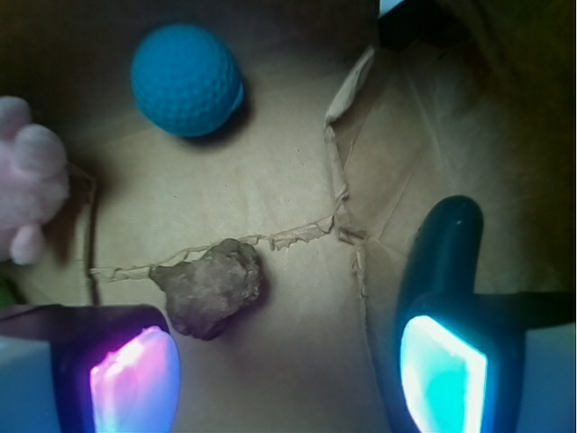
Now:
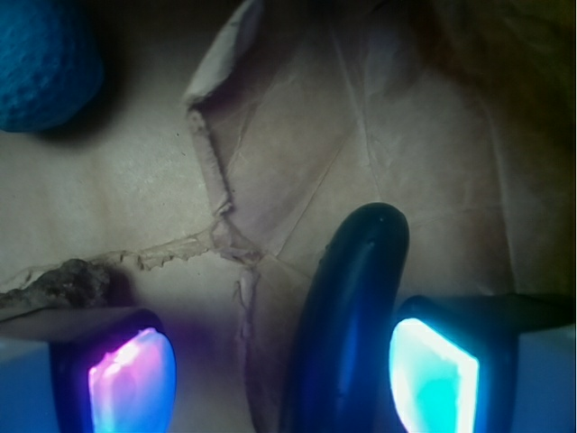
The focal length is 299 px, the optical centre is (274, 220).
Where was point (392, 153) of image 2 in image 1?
[462, 159]
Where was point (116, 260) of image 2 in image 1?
[253, 242]
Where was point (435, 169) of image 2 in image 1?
[497, 169]
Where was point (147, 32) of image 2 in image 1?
[272, 80]
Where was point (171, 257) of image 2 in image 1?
[296, 239]
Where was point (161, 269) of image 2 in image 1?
[288, 249]
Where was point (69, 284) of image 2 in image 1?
[235, 253]
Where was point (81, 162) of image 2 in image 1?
[227, 171]
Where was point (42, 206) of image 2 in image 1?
[197, 202]
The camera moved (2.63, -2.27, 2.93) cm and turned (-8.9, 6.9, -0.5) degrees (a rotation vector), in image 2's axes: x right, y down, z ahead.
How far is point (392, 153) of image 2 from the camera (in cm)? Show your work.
Match in image 1: (462, 159)
Lens distortion: too large to triangulate
Estimated depth ≈ 9.6 cm
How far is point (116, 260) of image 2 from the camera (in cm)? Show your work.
Match in image 1: (253, 242)
Lens distortion: small
Without the rotation = (253, 242) rotated by (8.9, -6.9, 0.5) degrees = (216, 195)
Parallax in x = 216 − 116 = 100 px
Pixels from centre = 216 − 274 = -58 px
Depth = (focal length × move right − pixels from centre × move ahead) ÷ parallax = (299 × 2.63 − (-58) × 2.93) ÷ 100 = (786.37 − (-169.94)) ÷ 100 = 956.31 ÷ 100 = 9.6 cm
